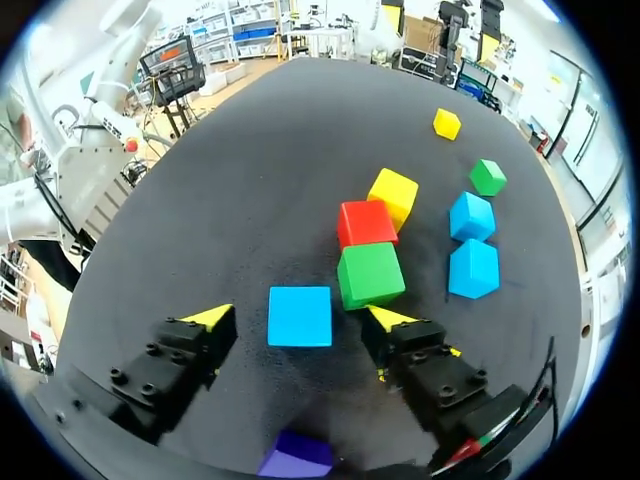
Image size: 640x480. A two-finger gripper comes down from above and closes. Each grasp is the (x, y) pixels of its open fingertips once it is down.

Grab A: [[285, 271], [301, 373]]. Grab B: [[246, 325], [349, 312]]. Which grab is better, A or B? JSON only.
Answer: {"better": "A", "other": "blocked"}

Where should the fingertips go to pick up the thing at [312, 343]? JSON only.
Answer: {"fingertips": [[292, 282], [317, 359]]}

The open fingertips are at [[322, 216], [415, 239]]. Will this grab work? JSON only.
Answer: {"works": true}

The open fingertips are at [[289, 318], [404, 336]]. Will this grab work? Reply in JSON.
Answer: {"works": false, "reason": "slips"}

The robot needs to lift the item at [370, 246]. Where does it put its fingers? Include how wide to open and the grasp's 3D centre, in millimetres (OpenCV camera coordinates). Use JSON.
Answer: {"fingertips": [[320, 225], [402, 251]], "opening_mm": 61, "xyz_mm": [39, 4, 142]}

